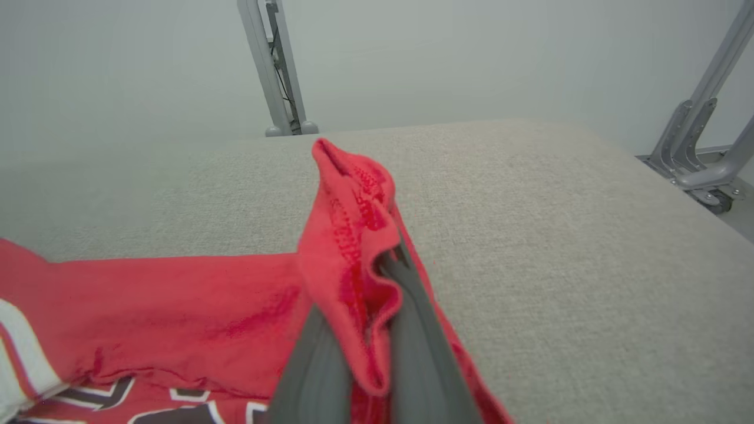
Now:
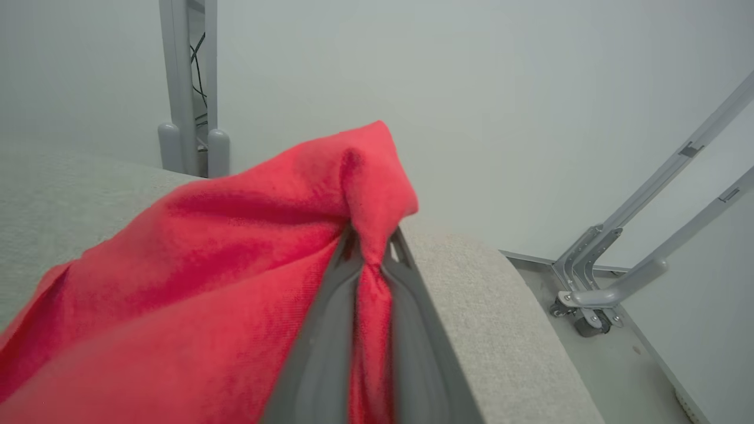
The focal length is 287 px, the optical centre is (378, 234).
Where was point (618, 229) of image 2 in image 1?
[712, 100]
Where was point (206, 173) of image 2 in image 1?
hidden
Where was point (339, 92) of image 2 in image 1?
[391, 52]
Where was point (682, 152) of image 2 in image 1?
out of view
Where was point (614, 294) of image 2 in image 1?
[726, 168]
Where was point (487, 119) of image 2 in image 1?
[531, 26]
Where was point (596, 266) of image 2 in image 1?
[697, 150]
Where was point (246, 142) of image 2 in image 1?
[327, 124]
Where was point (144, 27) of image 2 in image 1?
[239, 56]
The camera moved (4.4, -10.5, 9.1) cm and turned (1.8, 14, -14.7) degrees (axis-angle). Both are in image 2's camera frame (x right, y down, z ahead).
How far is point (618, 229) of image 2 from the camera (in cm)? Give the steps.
Match in image 1: (712, 100)
Lens distortion: too large to triangulate
Depth ≈ 76.4 cm
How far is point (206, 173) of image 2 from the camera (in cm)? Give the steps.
Match in image 1: hidden, so can't triangulate
Depth ≈ 60.5 cm
